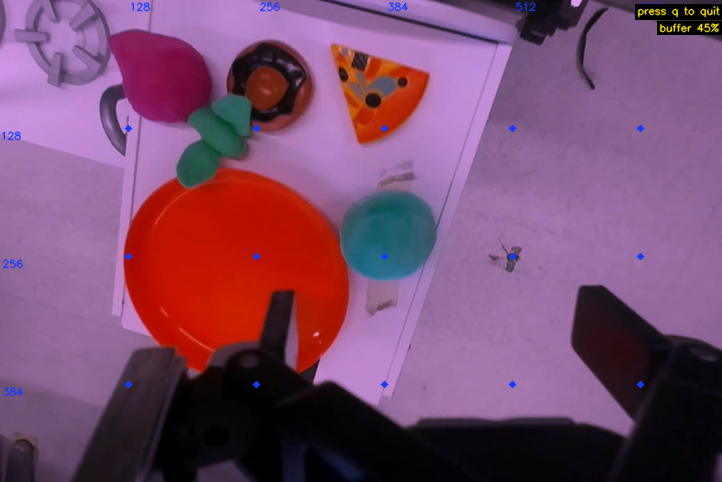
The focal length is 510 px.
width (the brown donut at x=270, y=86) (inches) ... 2
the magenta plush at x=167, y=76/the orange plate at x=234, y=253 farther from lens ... orange plate
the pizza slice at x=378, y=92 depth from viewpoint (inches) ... 14
